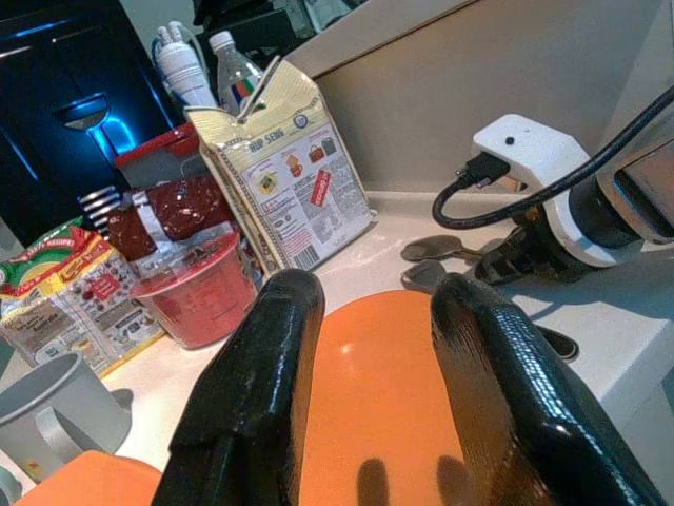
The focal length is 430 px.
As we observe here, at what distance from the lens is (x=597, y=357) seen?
24.4cm

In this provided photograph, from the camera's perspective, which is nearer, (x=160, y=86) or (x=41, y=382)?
(x=41, y=382)

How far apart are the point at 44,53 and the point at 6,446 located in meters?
0.488

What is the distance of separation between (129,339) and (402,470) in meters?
0.399

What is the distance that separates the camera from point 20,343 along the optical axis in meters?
0.448

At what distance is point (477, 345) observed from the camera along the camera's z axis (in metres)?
0.072

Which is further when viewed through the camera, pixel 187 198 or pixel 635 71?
pixel 187 198

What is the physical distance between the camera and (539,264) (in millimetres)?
282

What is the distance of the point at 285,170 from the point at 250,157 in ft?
0.139

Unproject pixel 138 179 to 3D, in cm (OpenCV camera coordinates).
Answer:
(-27.3, -10.1, 57.4)

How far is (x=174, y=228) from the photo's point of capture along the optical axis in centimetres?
51.1

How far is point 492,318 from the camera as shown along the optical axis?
0.235ft

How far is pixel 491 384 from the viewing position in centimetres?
6.6

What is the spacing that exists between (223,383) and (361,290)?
36.6 centimetres

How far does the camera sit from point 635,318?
258 mm

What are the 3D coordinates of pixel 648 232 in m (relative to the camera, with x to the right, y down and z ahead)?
(0.156, -0.011, 0.215)

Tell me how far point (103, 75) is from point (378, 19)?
42.1 centimetres

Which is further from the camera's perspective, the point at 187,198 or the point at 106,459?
the point at 187,198

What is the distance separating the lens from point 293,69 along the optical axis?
0.501m

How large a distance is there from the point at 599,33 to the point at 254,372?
0.309m

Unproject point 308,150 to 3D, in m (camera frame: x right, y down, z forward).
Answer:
(-0.038, -0.119, 0.489)

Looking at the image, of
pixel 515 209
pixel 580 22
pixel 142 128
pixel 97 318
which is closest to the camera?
pixel 515 209

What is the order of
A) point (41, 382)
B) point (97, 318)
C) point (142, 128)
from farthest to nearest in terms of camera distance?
point (142, 128)
point (97, 318)
point (41, 382)
